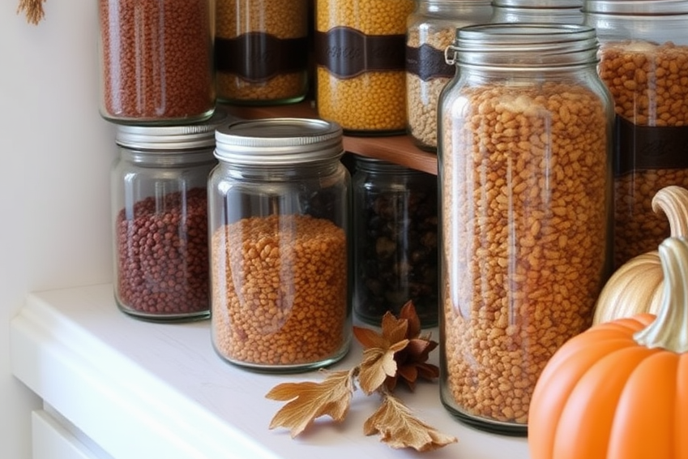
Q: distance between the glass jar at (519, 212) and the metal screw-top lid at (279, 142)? 23 cm
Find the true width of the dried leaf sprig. 8 cm
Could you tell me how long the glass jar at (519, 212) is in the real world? 25 cm
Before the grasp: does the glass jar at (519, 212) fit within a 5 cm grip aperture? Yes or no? no
